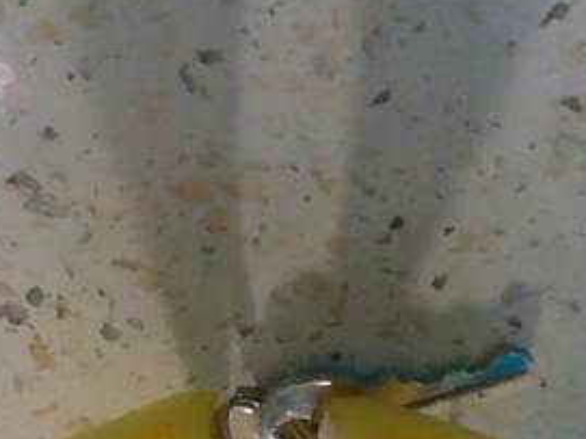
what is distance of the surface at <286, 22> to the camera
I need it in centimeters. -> Roughly 7 cm.
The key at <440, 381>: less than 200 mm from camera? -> yep
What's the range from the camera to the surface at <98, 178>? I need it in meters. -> About 0.08 m.
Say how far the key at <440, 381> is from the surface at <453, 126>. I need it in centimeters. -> Around 3 cm, point to point.
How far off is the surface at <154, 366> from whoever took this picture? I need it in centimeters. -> Approximately 9 cm.
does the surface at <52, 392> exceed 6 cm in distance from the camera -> yep
